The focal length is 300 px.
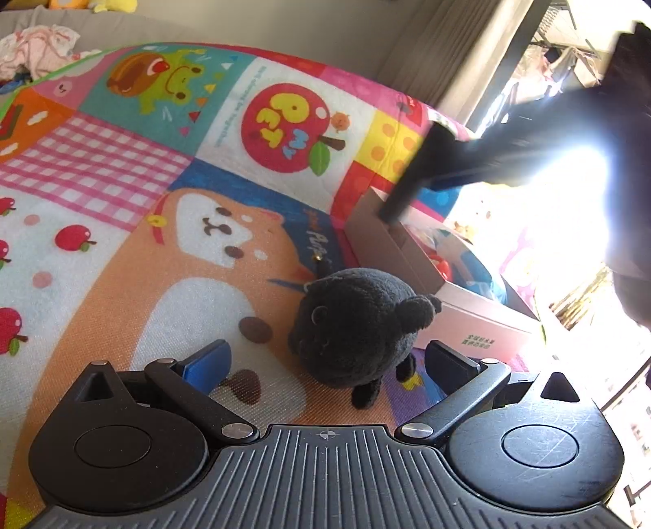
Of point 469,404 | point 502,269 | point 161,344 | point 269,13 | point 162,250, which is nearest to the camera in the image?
point 469,404

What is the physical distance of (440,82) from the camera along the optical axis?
63.2 cm

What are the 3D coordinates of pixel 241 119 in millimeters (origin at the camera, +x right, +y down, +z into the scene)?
(-111, -196, 353)

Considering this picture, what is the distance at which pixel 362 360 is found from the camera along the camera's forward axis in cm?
14.1

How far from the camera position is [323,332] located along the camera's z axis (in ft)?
0.485

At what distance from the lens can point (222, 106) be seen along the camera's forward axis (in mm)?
340

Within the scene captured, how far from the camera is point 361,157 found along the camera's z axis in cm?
41.8

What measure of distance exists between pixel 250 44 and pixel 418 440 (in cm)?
126.8

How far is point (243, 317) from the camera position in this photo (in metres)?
0.186

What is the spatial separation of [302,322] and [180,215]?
0.157 m

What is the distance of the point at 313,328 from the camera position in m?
0.151

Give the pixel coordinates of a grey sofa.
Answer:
[101,29]

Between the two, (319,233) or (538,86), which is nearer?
(319,233)

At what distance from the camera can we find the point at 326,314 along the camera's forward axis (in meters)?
0.149

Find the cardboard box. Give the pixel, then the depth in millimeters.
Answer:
(390, 244), 285 millimeters

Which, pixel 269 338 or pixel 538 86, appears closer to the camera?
pixel 269 338

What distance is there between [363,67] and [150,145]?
1.061 meters

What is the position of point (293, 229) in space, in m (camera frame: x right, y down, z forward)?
(-0.034, -0.042, 0.322)
